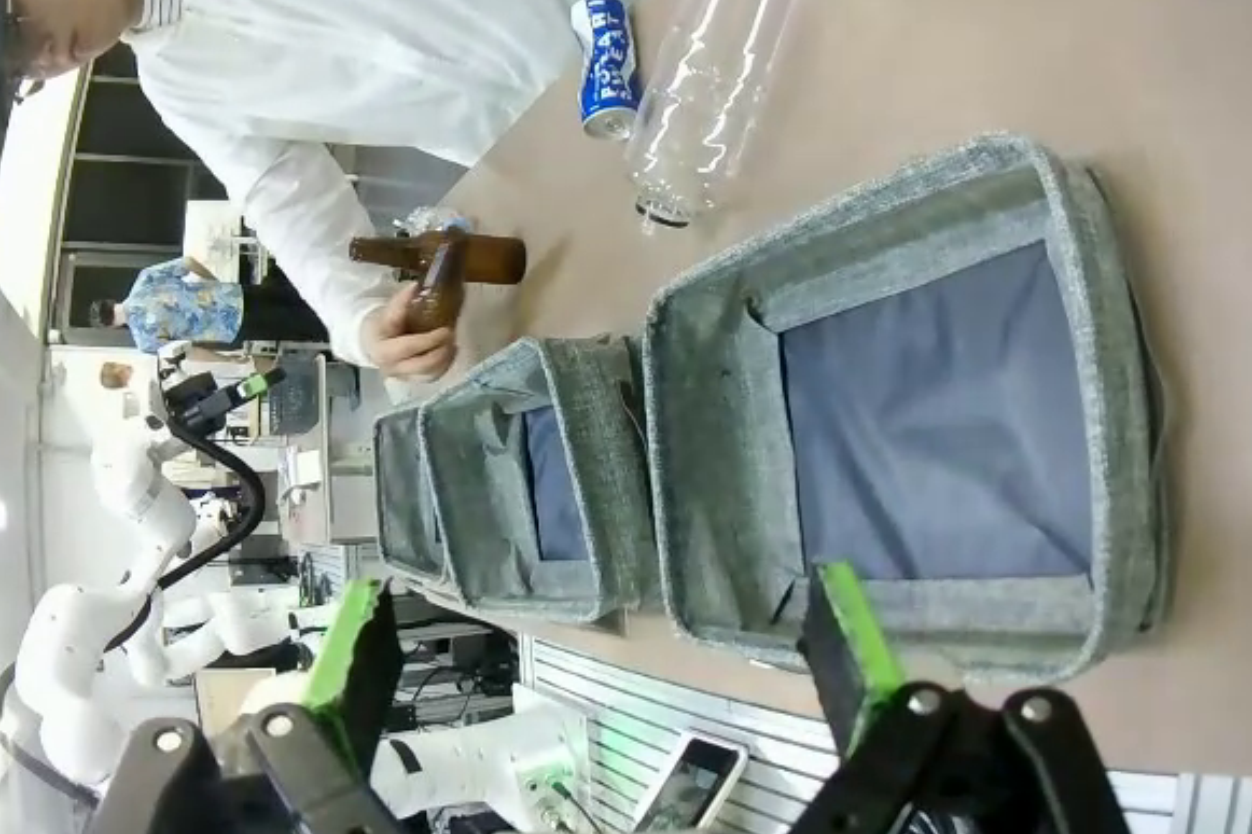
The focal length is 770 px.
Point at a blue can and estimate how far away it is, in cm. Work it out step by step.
Pixel: (606, 63)
Opposite edges: (582, 69), (636, 64)
Apparent size = sqrt((636 - 582)^2 + (69 - 64)^2) = 54 px
Real size: about 4.7 cm
Distance from the camera = focal length * real size / apparent size = 770 * 4.7 / 54 = 67.0 cm
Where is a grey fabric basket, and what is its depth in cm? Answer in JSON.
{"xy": [699, 483], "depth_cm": 49.1}
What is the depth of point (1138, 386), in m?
0.255
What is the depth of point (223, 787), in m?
0.093
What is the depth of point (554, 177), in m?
0.795
